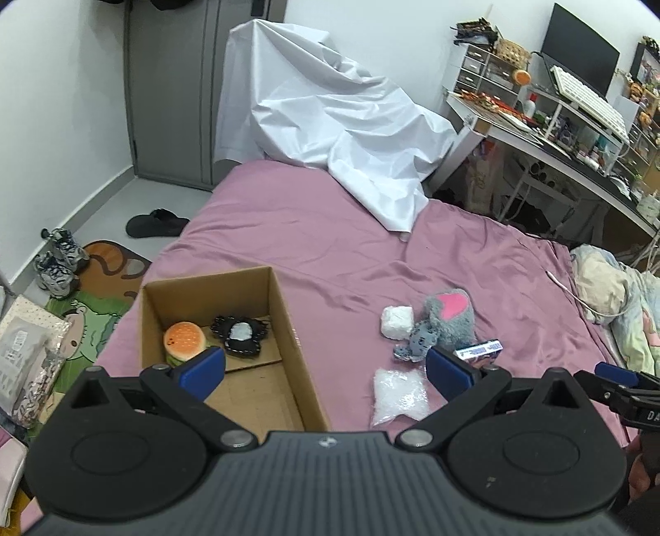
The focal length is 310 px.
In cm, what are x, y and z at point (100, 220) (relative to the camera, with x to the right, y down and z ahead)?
(-103.2, -25.2, 111.1)

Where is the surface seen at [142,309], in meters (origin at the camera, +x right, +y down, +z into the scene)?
(-0.190, 0.036, 0.276)

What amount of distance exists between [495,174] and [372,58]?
0.583 metres

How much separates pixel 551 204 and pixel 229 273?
1.317m

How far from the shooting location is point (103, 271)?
3.054ft

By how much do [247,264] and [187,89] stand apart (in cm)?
108.2

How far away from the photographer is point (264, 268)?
33.6cm

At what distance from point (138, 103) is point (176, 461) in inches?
63.45

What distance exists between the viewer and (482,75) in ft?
2.319

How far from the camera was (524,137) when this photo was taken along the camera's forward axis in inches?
22.41

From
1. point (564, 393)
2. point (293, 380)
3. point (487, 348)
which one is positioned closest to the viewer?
point (564, 393)

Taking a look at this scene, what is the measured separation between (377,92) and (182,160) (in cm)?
95.6

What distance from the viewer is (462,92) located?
74.5 centimetres

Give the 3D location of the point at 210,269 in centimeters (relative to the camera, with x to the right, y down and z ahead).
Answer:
(-17.2, -0.8, 43.7)

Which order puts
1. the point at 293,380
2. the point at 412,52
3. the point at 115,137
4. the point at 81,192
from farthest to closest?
the point at 115,137, the point at 81,192, the point at 412,52, the point at 293,380

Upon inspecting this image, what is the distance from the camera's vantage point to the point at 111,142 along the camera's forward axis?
111.1 cm

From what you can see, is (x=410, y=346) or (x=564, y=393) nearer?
(x=564, y=393)

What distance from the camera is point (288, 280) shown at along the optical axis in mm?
446

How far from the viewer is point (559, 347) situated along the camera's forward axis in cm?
43.0

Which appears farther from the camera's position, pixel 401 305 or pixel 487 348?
pixel 401 305

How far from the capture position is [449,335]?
35.2cm

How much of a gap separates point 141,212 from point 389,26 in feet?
4.152

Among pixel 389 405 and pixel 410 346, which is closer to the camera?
pixel 389 405
